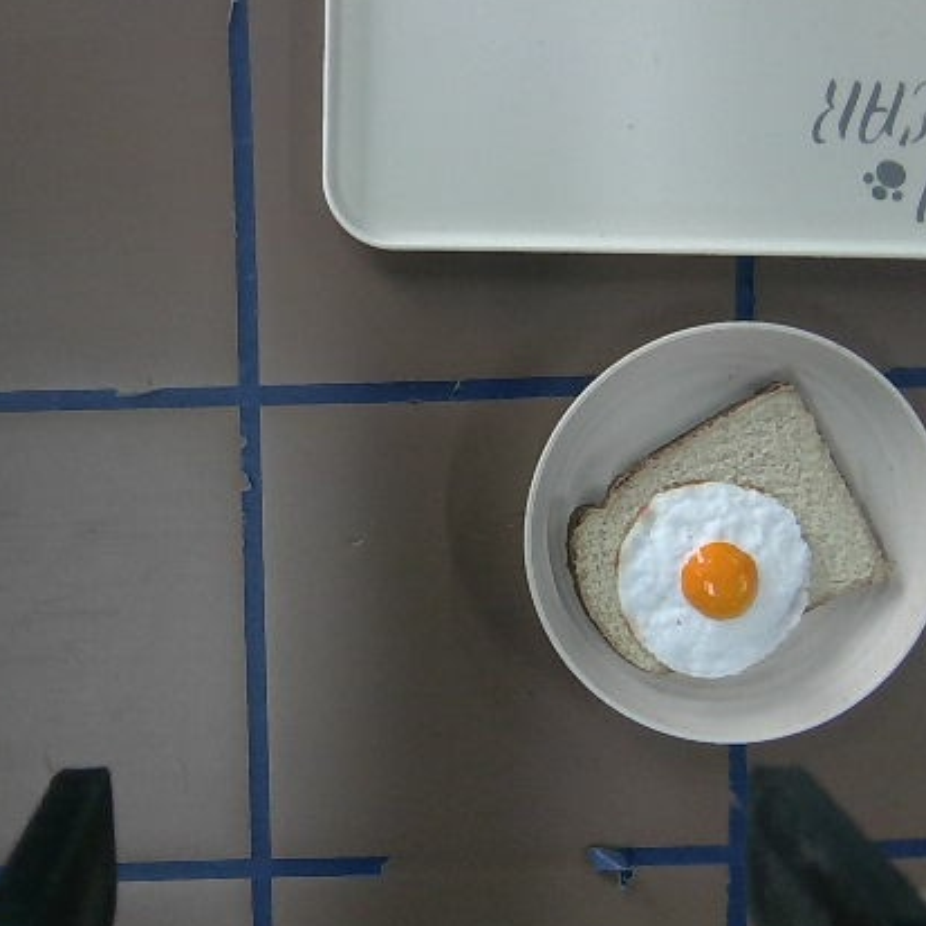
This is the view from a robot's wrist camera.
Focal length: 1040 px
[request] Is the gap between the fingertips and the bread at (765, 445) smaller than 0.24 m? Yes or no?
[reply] No.
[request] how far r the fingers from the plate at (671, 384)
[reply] Approximately 36.5 cm.
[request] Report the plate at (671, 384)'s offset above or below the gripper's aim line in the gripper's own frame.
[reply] Up by 3.7 cm.
